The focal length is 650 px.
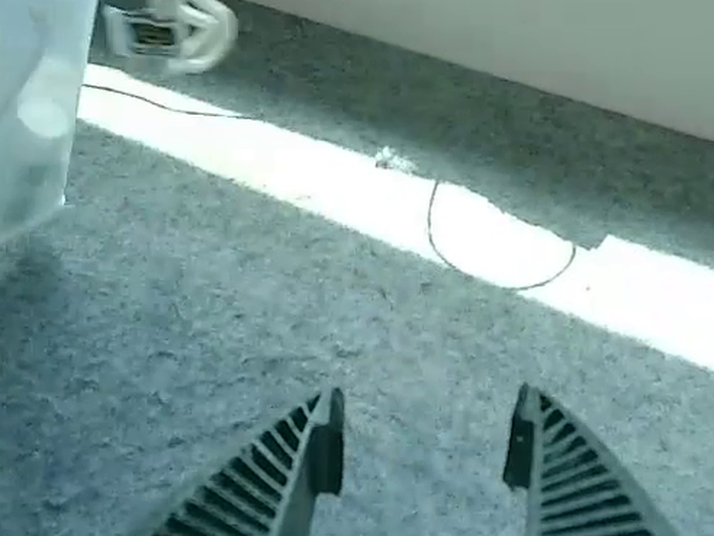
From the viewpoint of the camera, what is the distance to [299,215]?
40.9 cm

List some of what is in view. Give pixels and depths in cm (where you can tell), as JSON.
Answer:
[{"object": "thin cable", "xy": [514, 288]}, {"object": "pale wall", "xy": [568, 18], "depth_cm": 45.6}]

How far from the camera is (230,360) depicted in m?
0.343

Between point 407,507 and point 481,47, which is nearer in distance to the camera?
point 407,507

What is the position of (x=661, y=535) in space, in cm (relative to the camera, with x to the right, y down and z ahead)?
(3.9, 3.4, 8.2)

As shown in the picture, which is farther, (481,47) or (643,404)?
(481,47)

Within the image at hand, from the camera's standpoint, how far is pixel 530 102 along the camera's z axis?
1.612 ft

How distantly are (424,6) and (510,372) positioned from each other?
294 mm

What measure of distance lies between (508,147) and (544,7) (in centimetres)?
10.0

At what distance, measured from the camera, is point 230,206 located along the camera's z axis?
0.411 meters

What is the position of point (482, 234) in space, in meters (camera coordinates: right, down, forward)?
(0.079, -0.021, 0.407)

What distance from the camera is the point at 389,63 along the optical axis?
1.676 feet

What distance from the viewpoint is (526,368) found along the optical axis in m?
0.348

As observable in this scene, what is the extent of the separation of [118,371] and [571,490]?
0.289 meters

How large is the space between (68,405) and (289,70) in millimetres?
289

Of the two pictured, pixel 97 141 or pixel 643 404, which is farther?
pixel 97 141

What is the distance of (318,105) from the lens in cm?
47.4

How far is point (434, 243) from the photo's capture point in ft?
1.316
